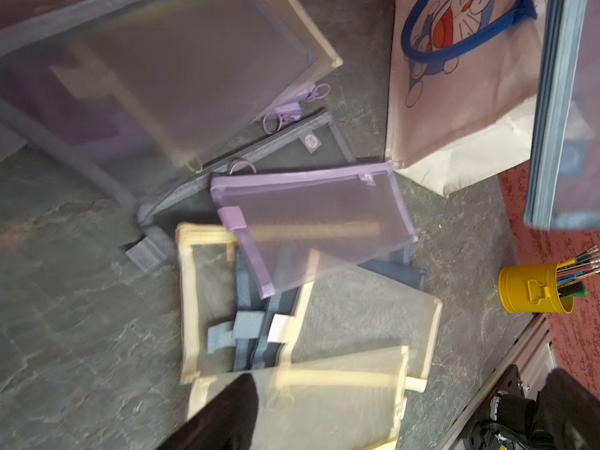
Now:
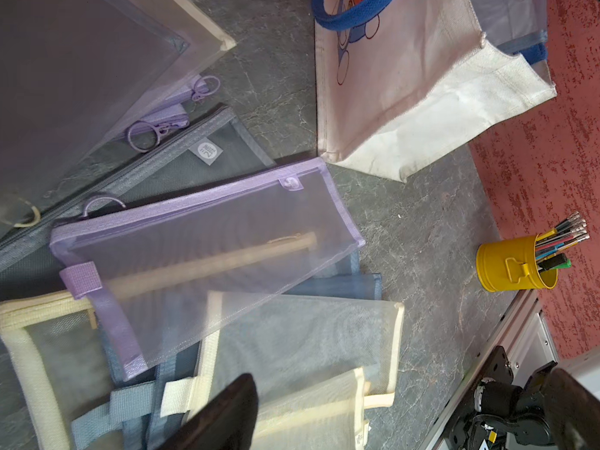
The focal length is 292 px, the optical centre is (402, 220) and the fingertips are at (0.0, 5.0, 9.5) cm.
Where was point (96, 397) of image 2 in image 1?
[220, 316]
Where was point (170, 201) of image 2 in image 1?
[285, 174]
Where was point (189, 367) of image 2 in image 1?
[288, 308]
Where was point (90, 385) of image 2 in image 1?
[219, 304]
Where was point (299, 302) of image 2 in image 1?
[367, 277]
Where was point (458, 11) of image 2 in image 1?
[533, 62]
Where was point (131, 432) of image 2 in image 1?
[240, 351]
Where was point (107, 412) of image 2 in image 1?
[231, 328]
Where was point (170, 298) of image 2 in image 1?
[284, 248]
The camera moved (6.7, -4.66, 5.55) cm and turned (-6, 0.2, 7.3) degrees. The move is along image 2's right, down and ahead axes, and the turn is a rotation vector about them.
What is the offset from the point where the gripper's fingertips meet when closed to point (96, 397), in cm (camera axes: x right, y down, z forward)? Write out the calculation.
Same point in image 1: (220, 316)
Lens distortion: small
With the camera's turn undone = (220, 316) rotated by (6, -0.2, -7.3) degrees = (236, 305)
Shift in x = 236 - 96 = 140 px
Pixels from centre = 236 - 402 = -166 px
Depth = (focal length * move right - pixels from centre * move ahead) / shift = (292 * 6.7 - (-166) * 5.55) / 140 = (1956.4 - (-921.3)) / 140 = 2877.7 / 140 = 20.6 cm
Right of the camera: about -21.7 cm
Down from the camera: about 11.8 cm
From the fingertips = (right, down, depth) - fingertips = (-21.7, 11.8, 20.6) - (0.0, 5.0, 9.5) = (-21.7, 6.8, 11.1) cm
If I closed now, would that point be between the fingertips? no
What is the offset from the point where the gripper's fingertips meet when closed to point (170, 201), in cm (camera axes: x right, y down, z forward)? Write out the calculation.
Same point in image 1: (285, 174)
Lens distortion: small
With the camera's turn undone = (285, 174) rotated by (6, -0.2, -7.3) degrees = (275, 158)
Shift in x = 275 - 170 = 105 px
Pixels from centre = 275 - 402 = -127 px
Depth = (focal length * move right - pixels from centre * move ahead) / shift = (292 * 6.7 - (-127) * 5.55) / 105 = (1956.4 - (-704.85)) / 105 = 2661.25 / 105 = 25.3 cm
Right of the camera = (x - centre x) * depth / focal length = (170 - 402) * 25.3 / 292 = -20.1 cm
Down from the camera = (y - centre y) * depth / focal length = (201 - 220) * 25.3 / 292 = -1.6 cm
From the fingertips = (right, down, depth) - fingertips = (-20.1, -1.6, 25.3) - (0.0, 5.0, 9.5) = (-20.1, -6.6, 15.8) cm
If I closed now, would that point be between the fingertips? no
